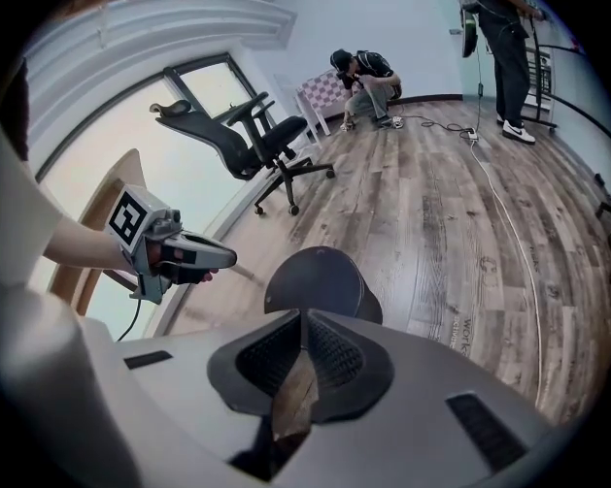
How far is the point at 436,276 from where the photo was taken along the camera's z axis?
35.9 cm

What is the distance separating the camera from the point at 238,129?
142.7 cm

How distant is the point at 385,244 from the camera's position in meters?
0.512

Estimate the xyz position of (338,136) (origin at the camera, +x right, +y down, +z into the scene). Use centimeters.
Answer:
(40.7, -132.6, 153.4)

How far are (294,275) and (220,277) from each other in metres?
0.844

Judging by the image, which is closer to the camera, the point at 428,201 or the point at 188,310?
the point at 428,201

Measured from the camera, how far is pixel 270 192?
1.061 meters

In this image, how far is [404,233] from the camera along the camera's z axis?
0.495 metres

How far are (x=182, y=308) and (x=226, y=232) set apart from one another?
75.4cm

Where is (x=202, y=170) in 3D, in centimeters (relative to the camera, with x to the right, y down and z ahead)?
(-108.0, -76.9, 125.0)

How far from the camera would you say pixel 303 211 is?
881 mm

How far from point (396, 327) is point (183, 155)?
77.51 inches

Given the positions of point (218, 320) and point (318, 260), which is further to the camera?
point (218, 320)

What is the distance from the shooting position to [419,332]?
307 millimetres

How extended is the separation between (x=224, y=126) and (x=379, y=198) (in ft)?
3.935

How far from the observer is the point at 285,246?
0.769 meters

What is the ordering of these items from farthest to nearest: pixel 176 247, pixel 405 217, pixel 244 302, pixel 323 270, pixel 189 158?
pixel 189 158, pixel 244 302, pixel 405 217, pixel 323 270, pixel 176 247

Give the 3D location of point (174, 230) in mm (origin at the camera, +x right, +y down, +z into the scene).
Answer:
(-210, -21, 188)

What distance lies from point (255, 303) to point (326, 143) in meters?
1.792

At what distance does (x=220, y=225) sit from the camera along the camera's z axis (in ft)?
3.998

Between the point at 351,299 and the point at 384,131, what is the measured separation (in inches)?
64.69

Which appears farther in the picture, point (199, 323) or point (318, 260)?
point (199, 323)

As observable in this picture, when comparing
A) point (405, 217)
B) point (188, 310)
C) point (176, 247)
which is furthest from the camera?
point (188, 310)
